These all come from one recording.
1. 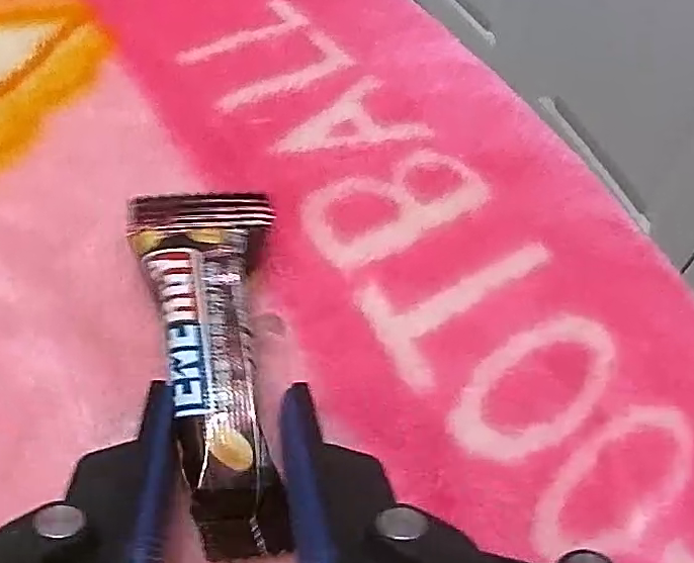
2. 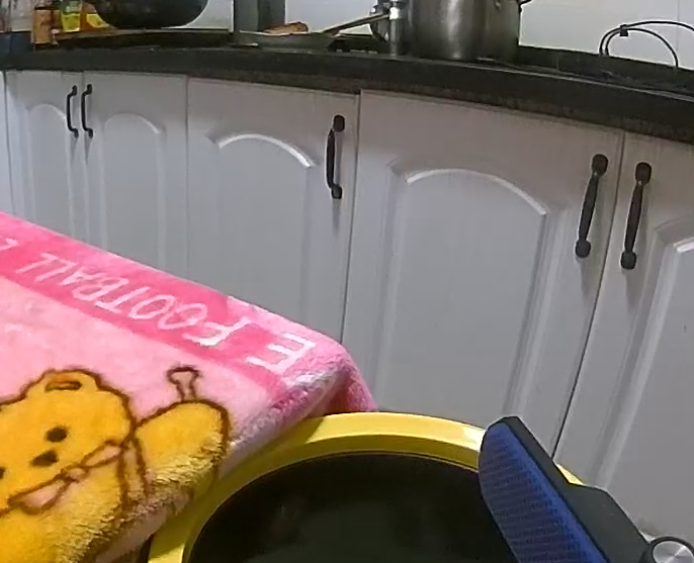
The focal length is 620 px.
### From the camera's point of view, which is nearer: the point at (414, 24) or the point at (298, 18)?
point at (414, 24)

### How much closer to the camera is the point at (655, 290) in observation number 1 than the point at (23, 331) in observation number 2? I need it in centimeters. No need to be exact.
25

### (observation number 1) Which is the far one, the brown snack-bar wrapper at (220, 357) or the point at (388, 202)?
point at (388, 202)

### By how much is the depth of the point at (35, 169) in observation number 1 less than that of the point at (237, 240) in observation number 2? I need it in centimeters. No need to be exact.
97

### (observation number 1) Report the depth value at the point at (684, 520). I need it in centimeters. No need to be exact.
12

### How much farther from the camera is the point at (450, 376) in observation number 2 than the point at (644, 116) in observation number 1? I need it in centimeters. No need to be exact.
25

